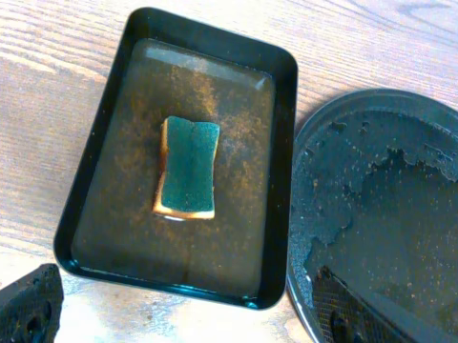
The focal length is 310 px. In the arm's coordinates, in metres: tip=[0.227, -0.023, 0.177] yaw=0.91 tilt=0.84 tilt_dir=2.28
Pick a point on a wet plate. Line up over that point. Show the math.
Wet plate: at (390, 217)
Where the gripper would land: (140, 286)
Error right in the picture ~ 0.270 m
Error up in the picture ~ 0.073 m
Picture right, in the arm's axes = (cos(yaw), sin(yaw)) = (cos(0.91), sin(0.91)) = (0.614, 0.790)
Picture up, in the arm's axes = (-sin(yaw), cos(yaw)) = (-0.790, 0.614)
Move = error right * picture right + error up * picture up = 0.270 * (0.614, 0.790) + 0.073 * (-0.790, 0.614) = (0.108, 0.258) m
Target = tip + move = (0.227, -0.023) + (0.108, 0.258) = (0.335, 0.235) m
Length of the move = sqrt(0.108**2 + 0.258**2) = 0.280 m
Already lined up (within 0.02 m)? 0.280 >= 0.02, so no
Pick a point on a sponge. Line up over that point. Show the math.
Sponge: at (189, 138)
Where the gripper would land: (140, 286)
Error right in the picture ~ 0.036 m
Error up in the picture ~ 0.129 m
Picture right, in the arm's axes = (cos(yaw), sin(yaw)) = (cos(0.91), sin(0.91)) = (0.614, 0.790)
Picture up, in the arm's axes = (-sin(yaw), cos(yaw)) = (-0.790, 0.614)
Move = error right * picture right + error up * picture up = 0.036 * (0.614, 0.790) + 0.129 * (-0.790, 0.614) = (-0.080, 0.108) m
Target = tip + move = (0.227, -0.023) + (-0.080, 0.108) = (0.147, 0.085) m
Length of the move = sqrt((-0.080)**2 + 0.108**2) = 0.134 m
Already lined up (within 0.02 m)? 0.134 >= 0.02, so no
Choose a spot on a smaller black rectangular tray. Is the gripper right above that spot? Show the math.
Smaller black rectangular tray: at (196, 72)
Where the gripper would land: (140, 286)
Error right in the picture ~ 0.049 m
Error up in the picture ~ 0.227 m
Picture right, in the arm's axes = (cos(yaw), sin(yaw)) = (cos(0.91), sin(0.91)) = (0.614, 0.790)
Picture up, in the arm's axes = (-sin(yaw), cos(yaw)) = (-0.790, 0.614)
Move = error right * picture right + error up * picture up = 0.049 * (0.614, 0.790) + 0.227 * (-0.790, 0.614) = (-0.149, 0.178) m
Target = tip + move = (0.227, -0.023) + (-0.149, 0.178) = (0.078, 0.155) m
Length of the move = sqrt((-0.149)**2 + 0.178**2) = 0.232 m
Lined up (within 0.02 m)? 0.232 >= 0.02, so no
